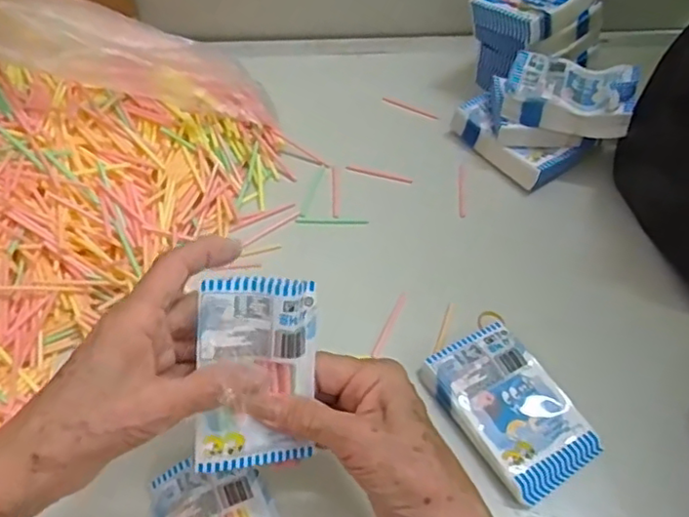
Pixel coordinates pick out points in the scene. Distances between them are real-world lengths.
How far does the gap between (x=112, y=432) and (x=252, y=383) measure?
69mm

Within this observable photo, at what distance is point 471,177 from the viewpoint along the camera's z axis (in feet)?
1.85

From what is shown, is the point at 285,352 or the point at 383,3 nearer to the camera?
the point at 285,352

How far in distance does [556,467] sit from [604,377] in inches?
3.82

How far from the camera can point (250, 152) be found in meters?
0.57

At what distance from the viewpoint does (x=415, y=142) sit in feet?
1.94

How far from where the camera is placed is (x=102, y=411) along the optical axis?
0.27 meters

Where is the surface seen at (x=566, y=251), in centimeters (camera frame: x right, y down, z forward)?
(18.4, -0.6, 50.8)

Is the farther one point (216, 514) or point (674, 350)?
point (674, 350)

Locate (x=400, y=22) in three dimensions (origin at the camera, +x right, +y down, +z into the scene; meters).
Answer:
(0.074, -0.311, 0.808)

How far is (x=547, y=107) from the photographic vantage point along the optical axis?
51.7 cm

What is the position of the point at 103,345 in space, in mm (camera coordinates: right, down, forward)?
(-110, 40, 279)

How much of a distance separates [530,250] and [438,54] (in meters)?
0.27

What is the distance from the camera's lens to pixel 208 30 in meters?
0.78

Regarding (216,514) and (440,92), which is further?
(440,92)

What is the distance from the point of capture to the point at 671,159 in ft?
1.47

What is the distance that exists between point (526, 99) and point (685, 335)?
0.736ft

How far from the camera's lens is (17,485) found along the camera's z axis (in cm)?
25.5

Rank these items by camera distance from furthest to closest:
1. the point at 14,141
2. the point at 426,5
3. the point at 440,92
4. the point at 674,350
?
the point at 426,5 → the point at 440,92 → the point at 14,141 → the point at 674,350

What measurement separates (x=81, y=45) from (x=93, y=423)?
0.34m

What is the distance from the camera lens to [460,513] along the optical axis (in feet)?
0.97

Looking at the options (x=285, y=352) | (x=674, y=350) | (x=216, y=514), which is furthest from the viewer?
(x=674, y=350)

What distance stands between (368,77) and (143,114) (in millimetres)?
233
